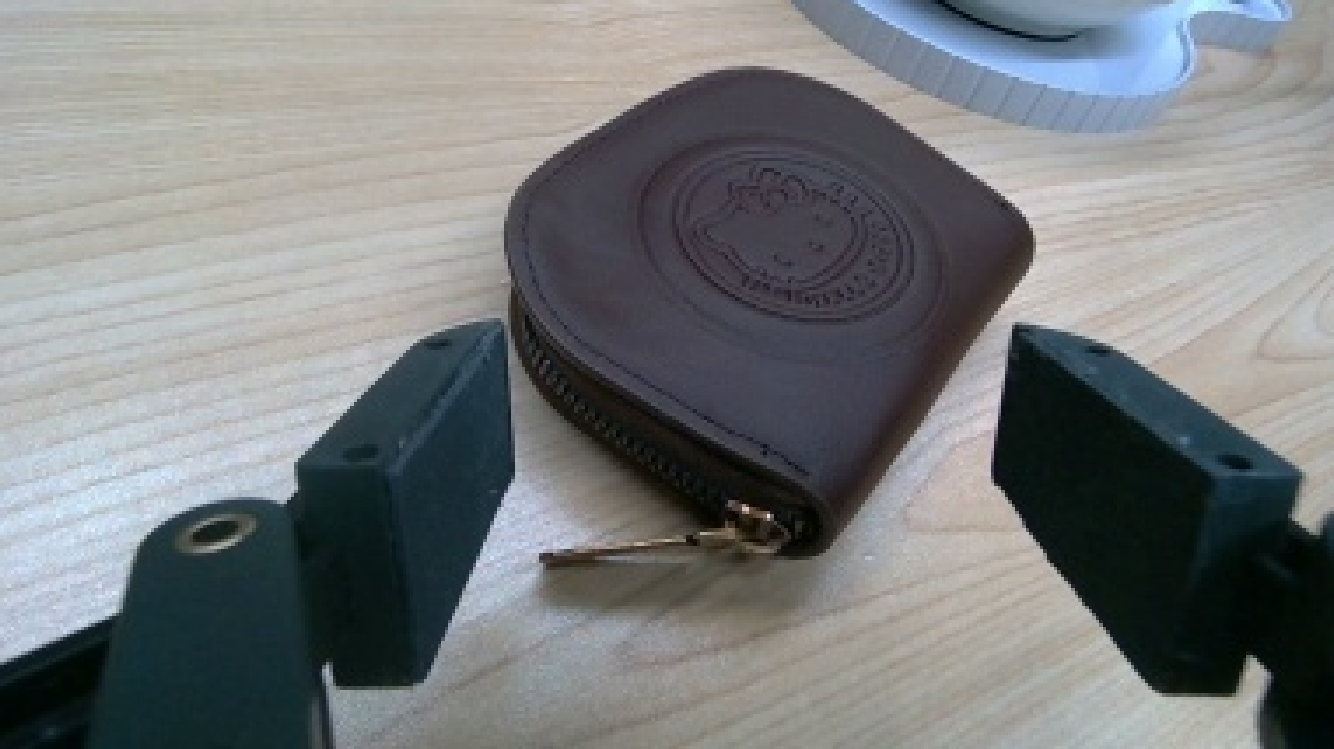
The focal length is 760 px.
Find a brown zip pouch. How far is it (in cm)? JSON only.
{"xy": [768, 264], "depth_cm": 14.6}
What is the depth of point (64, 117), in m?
0.166
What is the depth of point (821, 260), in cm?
14.9
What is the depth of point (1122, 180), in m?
0.247
